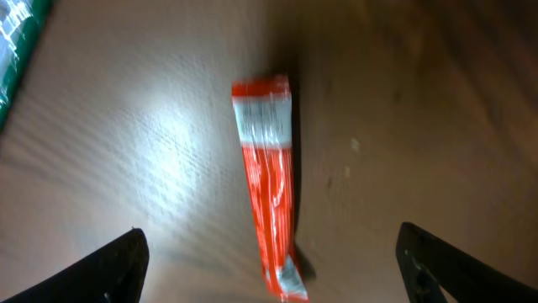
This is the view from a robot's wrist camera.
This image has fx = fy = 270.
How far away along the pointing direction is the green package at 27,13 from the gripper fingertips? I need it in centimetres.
Still 7.1 centimetres.

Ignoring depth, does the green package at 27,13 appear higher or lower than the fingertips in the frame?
The green package at 27,13 is higher in the frame.

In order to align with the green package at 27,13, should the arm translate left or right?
I'm going with left.

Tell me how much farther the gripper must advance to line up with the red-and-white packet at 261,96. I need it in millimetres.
It's 57 millimetres.

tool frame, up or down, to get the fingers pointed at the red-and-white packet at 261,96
Move the gripper up.

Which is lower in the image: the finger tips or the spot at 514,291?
In the image, the spot at 514,291 appears lower than the finger tips.

